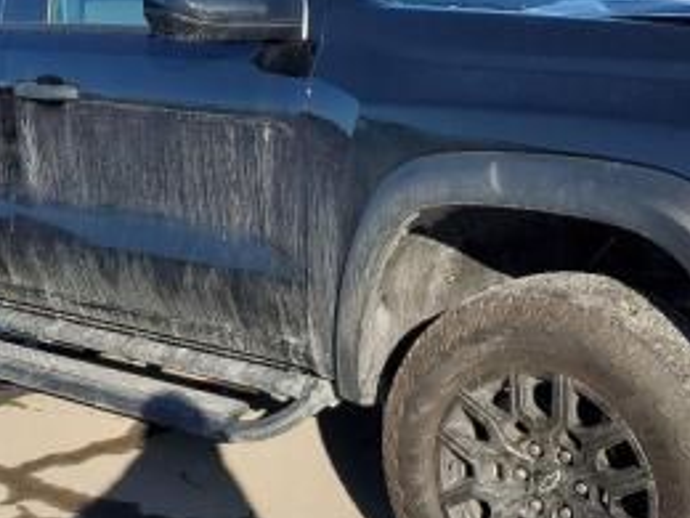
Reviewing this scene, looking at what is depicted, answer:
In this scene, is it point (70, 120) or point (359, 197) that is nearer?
point (359, 197)

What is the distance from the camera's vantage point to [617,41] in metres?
2.99

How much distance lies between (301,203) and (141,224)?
643 millimetres

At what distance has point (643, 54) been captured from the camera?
2.95 meters

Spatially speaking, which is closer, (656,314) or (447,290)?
(656,314)

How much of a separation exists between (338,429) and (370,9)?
2.06m

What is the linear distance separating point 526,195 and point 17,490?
2.29 m

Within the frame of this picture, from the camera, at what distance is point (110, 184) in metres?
4.03

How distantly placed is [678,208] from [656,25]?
1.42 feet

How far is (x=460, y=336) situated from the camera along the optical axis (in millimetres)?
3302

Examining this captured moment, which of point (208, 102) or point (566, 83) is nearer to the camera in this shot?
point (566, 83)

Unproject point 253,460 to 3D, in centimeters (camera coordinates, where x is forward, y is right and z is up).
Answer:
(470, -32, -70)

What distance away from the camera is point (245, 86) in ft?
11.9

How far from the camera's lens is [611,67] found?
9.80 ft

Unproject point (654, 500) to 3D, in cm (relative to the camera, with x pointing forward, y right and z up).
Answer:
(306, 70, -55)

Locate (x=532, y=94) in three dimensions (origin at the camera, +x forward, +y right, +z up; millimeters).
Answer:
(3091, 428, 377)

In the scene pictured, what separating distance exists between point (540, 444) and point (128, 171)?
1.49 meters

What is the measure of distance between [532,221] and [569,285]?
0.25m

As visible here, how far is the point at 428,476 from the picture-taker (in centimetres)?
341

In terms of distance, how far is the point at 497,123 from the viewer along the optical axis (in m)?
3.13

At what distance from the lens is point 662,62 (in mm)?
2923
